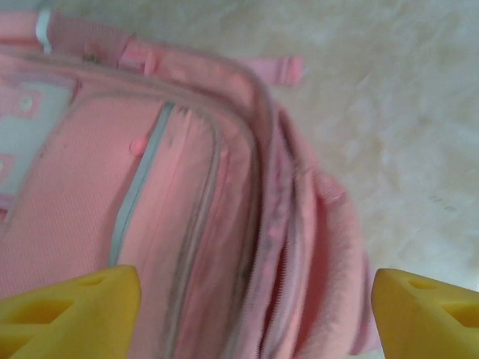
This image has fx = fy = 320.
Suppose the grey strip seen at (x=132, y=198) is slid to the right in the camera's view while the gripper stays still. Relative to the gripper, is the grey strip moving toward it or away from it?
Toward it.

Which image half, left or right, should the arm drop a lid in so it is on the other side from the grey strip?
Right.

